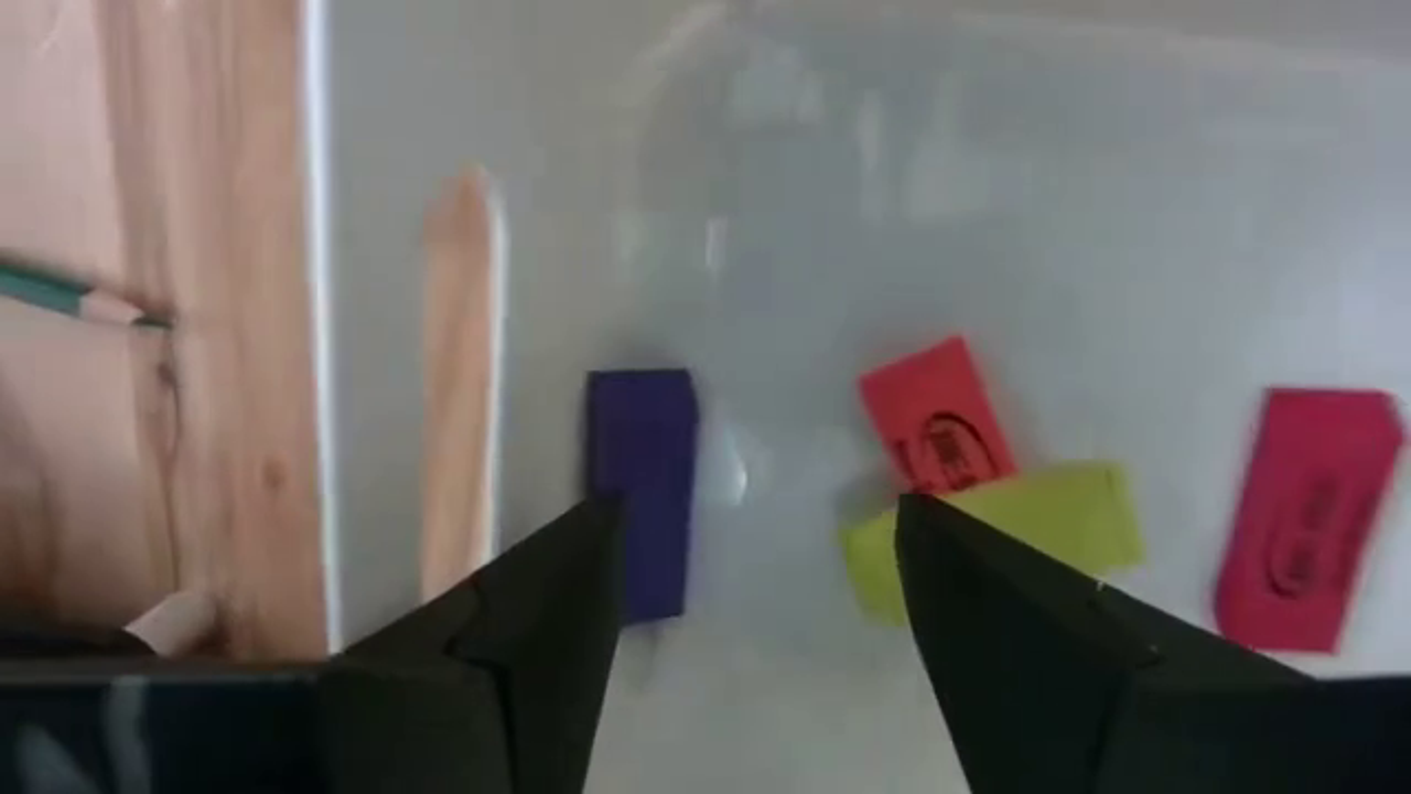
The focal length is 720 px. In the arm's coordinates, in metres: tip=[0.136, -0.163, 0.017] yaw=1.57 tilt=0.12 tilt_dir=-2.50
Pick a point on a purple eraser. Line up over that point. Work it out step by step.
Purple eraser: at (642, 486)
Going straight down, the gripper lands at: (774, 464)
Offset right in the picture ≈ -0.025 m
Offset up in the picture ≈ -0.004 m
Picture right, in the arm's axes = (cos(yaw), sin(yaw)) = (cos(1.57), sin(1.57)) = (0.001, 1.000)
Picture up, in the arm's axes = (-sin(yaw), cos(yaw)) = (-1.000, 0.001)
Move = offset right × picture right + offset up × picture up = -0.025 × (0.001, 1.000) + (-0.004) × (-1.000, 0.001) = (0.004, -0.025) m
Goal = tip + move = (0.136, -0.163) + (0.004, -0.025) = (0.140, -0.188) m
Distance to move = √(0.004² + (-0.025)²) = 0.025 m
Lined up to begin with (within 0.02 m)? 0.025 ≥ 0.02, so no
